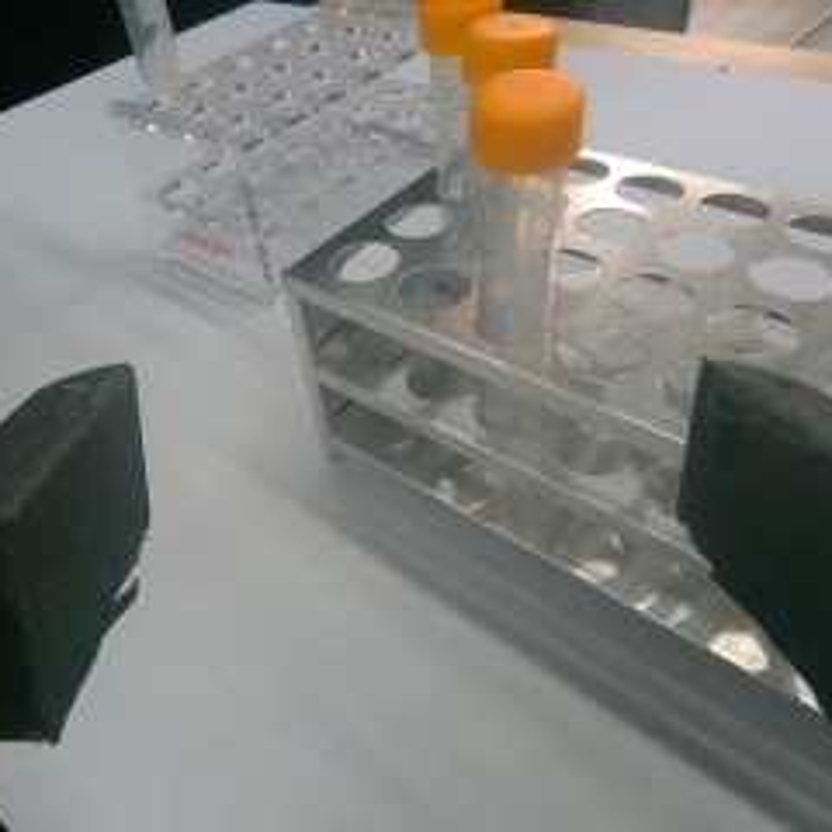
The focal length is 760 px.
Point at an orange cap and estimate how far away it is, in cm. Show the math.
Location: (525, 112)
Edge pixels: (469, 123), (580, 123)
Span in pixels = 580 − 469 = 111 px
Physical span ≈ 1.9 cm
Depth = focal length × physical span / span in pixels = 760 × 1.9 / 111 = 13.0 cm
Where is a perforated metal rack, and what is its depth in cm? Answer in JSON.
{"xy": [708, 268], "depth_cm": 18.1}
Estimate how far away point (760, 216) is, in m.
0.20
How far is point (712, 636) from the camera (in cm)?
17.8
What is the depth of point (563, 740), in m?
0.18
